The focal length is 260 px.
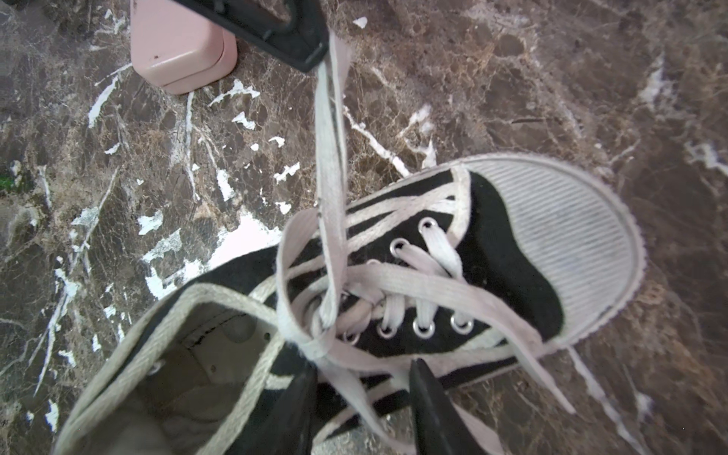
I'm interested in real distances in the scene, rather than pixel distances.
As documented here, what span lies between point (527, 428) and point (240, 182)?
220 mm

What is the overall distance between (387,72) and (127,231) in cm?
22.8

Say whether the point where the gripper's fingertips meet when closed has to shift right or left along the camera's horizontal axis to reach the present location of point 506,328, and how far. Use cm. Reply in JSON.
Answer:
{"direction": "right", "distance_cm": 5.3}

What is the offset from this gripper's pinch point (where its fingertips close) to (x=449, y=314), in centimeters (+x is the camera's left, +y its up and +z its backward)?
(-3.5, 1.8, -0.8)

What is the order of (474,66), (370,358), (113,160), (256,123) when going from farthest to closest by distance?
(113,160)
(256,123)
(474,66)
(370,358)

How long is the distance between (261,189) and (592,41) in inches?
8.86

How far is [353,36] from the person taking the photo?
0.187 m

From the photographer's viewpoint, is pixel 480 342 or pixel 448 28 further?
pixel 448 28

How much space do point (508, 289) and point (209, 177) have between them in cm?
20.5

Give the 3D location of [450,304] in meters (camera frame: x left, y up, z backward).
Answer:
(-0.030, -0.025, -0.089)

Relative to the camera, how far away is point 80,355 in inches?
7.47

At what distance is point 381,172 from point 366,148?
0.063ft

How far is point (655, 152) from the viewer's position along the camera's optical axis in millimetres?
135

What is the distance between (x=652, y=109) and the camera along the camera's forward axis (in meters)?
0.139

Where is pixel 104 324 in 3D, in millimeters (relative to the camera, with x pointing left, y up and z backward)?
(194, -67, -190)

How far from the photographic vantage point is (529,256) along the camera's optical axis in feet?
0.343

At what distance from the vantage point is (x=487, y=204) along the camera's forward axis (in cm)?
11.2

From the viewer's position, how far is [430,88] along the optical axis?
0.167m

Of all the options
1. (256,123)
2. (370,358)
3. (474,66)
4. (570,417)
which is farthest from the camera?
(256,123)

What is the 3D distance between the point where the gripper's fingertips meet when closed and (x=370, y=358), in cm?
0.6

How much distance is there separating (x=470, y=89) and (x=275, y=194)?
0.473 feet

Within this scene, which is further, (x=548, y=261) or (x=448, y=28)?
(x=448, y=28)

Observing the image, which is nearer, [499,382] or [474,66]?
[499,382]

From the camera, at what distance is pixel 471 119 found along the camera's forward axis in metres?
0.159

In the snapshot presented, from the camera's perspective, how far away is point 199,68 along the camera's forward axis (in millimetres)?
189

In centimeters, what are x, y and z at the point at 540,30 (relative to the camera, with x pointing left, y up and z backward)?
(-11.0, 11.6, -15.9)

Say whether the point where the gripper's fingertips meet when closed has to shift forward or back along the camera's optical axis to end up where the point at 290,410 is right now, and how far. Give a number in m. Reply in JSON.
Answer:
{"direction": "back", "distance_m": 0.025}
